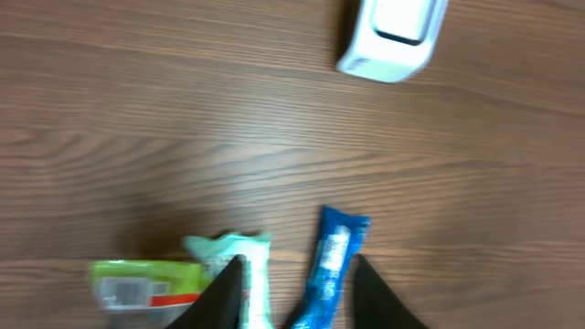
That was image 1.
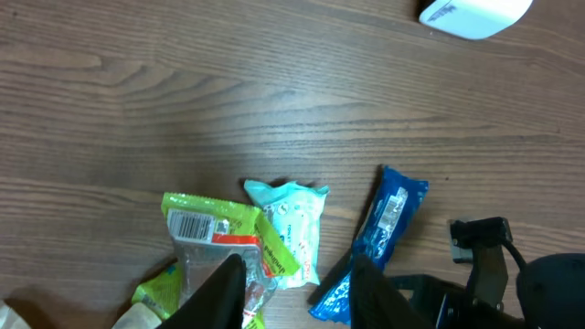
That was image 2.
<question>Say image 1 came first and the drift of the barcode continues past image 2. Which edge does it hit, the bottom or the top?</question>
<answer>The top.</answer>
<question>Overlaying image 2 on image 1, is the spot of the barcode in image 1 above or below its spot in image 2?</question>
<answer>Below.</answer>
